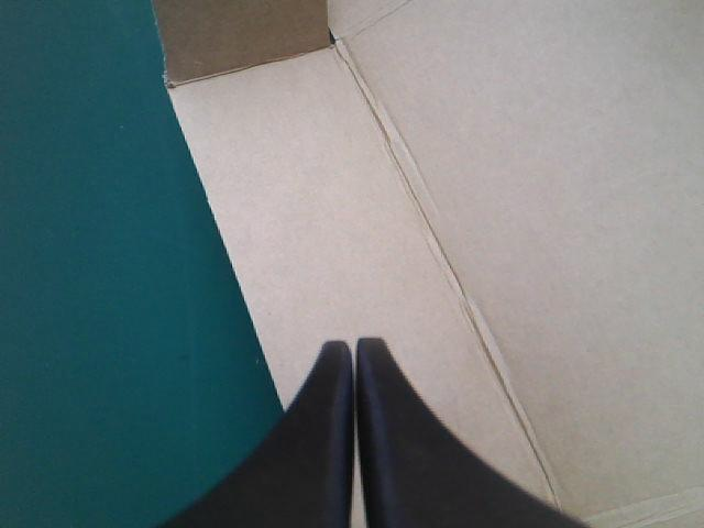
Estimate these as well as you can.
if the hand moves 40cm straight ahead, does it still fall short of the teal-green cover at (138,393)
no

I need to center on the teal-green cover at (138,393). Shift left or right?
left

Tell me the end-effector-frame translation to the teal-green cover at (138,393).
left by 12.3cm, down by 12.9cm, forward by 16.9cm

